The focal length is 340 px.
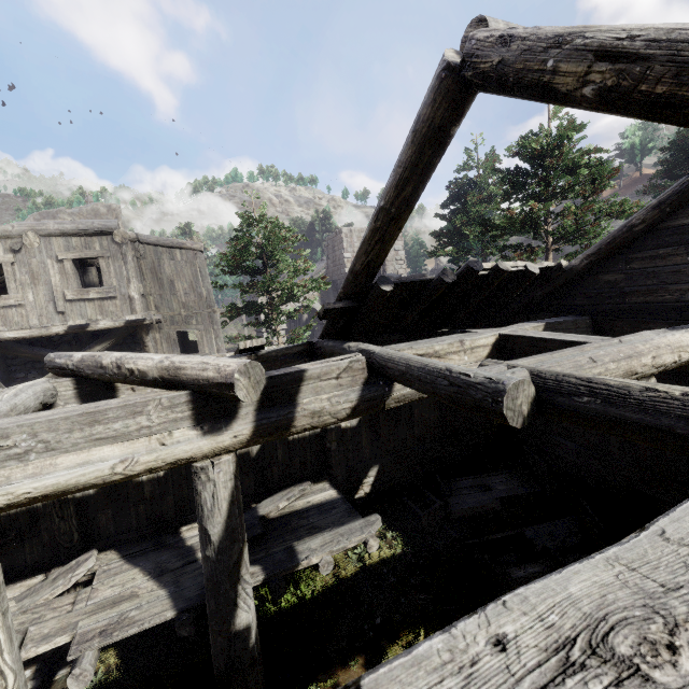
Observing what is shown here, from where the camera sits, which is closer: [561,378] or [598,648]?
[598,648]

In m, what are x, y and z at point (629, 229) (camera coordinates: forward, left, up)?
(5.94, -4.91, 1.98)

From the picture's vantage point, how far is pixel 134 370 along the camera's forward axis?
14.6 ft

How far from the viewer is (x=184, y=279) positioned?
13.7m

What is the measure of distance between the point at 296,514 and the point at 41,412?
4382 millimetres

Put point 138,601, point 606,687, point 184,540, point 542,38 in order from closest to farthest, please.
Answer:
point 606,687 < point 542,38 < point 138,601 < point 184,540

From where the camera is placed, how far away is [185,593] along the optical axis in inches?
190

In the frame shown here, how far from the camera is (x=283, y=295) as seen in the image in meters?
15.4

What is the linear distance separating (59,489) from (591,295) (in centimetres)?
867

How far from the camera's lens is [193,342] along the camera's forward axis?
72.8 ft

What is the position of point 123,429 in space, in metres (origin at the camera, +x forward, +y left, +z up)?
(3.65, 2.34, -0.89)

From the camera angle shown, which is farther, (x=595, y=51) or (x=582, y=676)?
(x=595, y=51)

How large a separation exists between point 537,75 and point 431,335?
5.09m

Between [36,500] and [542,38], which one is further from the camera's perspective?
[36,500]

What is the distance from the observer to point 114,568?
5.47 metres

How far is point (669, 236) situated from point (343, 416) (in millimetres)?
6018

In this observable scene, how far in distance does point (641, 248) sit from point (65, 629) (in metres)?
10.4

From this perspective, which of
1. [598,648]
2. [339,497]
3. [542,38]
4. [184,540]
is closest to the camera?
[598,648]

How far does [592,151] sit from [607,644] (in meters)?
15.6

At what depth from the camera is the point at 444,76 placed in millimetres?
3154

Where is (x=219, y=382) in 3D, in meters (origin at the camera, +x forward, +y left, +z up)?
(3.58, 1.30, -0.40)

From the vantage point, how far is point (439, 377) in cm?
353

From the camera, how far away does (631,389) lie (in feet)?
7.89
